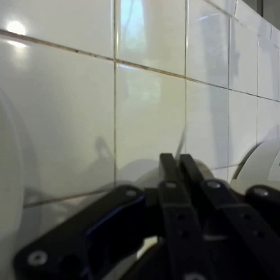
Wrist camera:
[request] Please report the distance between the lens and the thin handle at pixel (181, 141). In mm, please.
[reply] Approximately 331 millimetres.
[request] Give me the depth of the spot at pixel (66, 250). In mm, please.
[reply] Approximately 87 millimetres.
[request] Let me know the depth of the spot at pixel (56, 203). In mm, please.
[reply] Approximately 205 millimetres.
[request] Depth reading at the spot at pixel (196, 127)? In mm, please.
[reply] Approximately 354 millimetres.
[request] Quick one: depth of the spot at pixel (174, 126)? In mm, please.
[reply] Approximately 319 millimetres.
